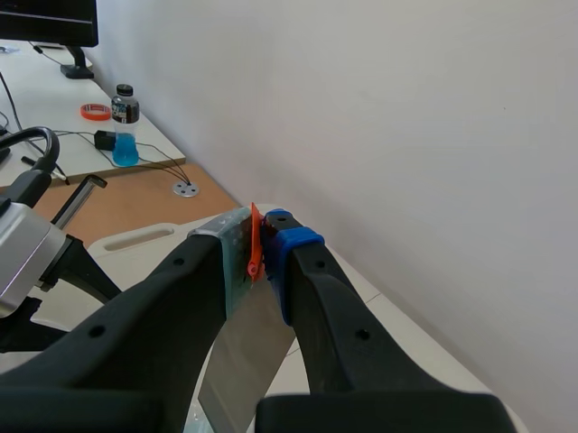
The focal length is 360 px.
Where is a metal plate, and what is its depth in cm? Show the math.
Pixel: (183, 189)
Edge pixels: (172, 189), (199, 189)
Size in the image = 199 - 172 = 27 px
Physical size: about 7.1 cm
Depth = focal length * physical size / size in the image = 360 * 7.1 / 27 = 94.7 cm
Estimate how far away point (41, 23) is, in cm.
109.1
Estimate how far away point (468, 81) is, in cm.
51.8
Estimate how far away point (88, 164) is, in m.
0.958
